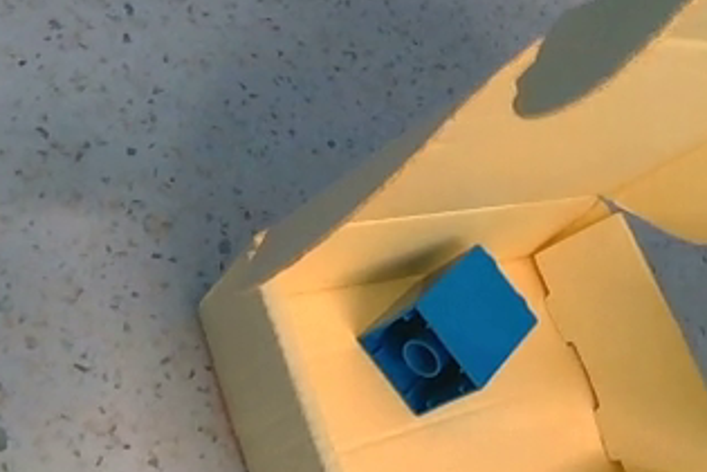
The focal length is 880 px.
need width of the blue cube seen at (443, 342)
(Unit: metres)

Approx. 0.03 m

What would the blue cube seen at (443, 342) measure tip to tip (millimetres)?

Approx. 48 mm

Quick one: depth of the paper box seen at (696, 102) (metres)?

Approx. 0.22 m

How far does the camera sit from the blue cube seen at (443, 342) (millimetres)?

Approx. 257 mm

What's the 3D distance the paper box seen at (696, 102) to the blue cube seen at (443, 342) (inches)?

Approx. 4 in

